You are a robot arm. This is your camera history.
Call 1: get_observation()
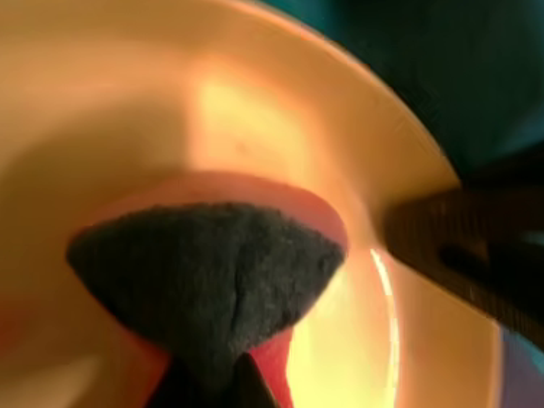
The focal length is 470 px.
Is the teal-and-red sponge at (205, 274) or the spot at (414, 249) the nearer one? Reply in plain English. It looks like the teal-and-red sponge at (205, 274) is nearer.
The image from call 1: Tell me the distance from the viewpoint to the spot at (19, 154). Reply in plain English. I'd estimate 0.089 m.
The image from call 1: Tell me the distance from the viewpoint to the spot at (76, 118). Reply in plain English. I'd say 0.092 m.
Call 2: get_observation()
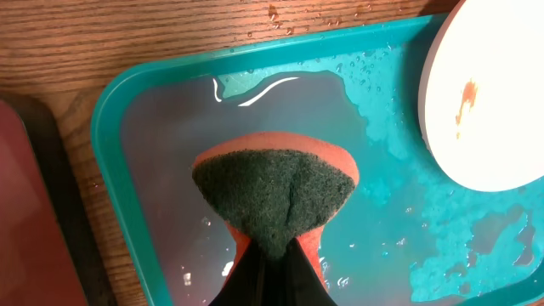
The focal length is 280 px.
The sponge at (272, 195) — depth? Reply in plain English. The depth is 0.084 m.
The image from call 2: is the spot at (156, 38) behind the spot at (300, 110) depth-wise No.
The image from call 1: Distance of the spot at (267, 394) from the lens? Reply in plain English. Approximately 0.074 m.
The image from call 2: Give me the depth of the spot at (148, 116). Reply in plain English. The depth is 0.191 m.
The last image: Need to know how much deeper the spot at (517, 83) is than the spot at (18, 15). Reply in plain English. The gap is 0.069 m.
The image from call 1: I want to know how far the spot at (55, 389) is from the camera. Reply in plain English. I'd say 0.099 m.
